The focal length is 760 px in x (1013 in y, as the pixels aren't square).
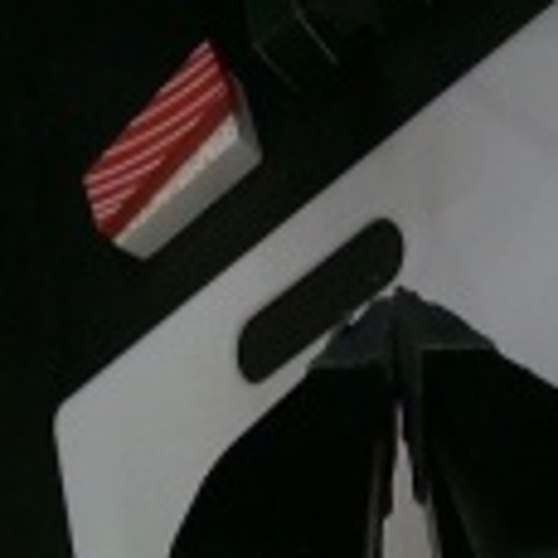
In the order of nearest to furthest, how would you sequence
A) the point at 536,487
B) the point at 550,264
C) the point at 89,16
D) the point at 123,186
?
1. the point at 536,487
2. the point at 550,264
3. the point at 123,186
4. the point at 89,16

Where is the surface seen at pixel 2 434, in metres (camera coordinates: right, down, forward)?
(-0.137, 0.058, 0.397)

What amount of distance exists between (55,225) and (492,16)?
0.239 meters

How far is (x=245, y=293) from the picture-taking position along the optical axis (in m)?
0.336

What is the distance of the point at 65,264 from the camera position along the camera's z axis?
401mm

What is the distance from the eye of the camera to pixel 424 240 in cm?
29.5

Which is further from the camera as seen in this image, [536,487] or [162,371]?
[162,371]

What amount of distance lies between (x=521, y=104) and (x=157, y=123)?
0.157m

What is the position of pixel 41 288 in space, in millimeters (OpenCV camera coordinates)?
(-122, 3, 406)

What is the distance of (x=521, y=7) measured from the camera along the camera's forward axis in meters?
0.295

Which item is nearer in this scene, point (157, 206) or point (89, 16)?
point (157, 206)

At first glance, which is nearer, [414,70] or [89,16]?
[414,70]

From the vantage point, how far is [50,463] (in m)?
0.375

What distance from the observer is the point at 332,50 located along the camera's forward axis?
32.4cm

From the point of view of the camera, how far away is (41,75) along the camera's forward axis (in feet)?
1.468

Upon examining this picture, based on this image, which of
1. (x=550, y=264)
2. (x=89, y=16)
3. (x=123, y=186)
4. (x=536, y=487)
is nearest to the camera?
(x=536, y=487)

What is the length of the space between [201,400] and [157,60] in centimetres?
14.1

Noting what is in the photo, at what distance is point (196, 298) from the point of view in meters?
0.350

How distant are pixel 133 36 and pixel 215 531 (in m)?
0.361

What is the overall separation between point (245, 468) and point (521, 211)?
0.700 ft

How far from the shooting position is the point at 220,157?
0.338 meters

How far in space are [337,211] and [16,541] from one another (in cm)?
19.5

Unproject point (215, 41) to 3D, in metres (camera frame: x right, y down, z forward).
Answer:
(-0.031, -0.088, 0.379)
